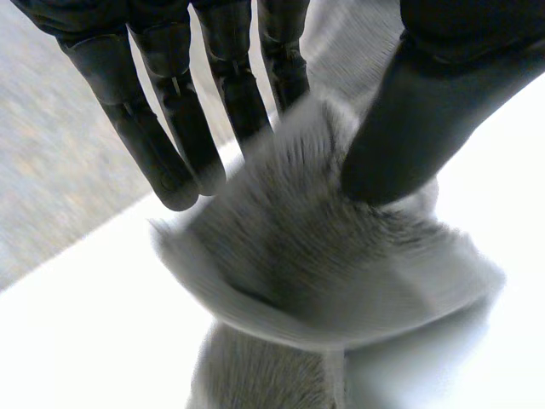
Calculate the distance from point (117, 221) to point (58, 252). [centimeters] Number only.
11.6
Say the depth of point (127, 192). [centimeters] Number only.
60.7
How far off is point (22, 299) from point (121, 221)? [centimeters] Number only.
17.6
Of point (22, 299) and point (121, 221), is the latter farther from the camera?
Yes.
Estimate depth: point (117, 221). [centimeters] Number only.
57.8
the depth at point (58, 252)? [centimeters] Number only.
57.6
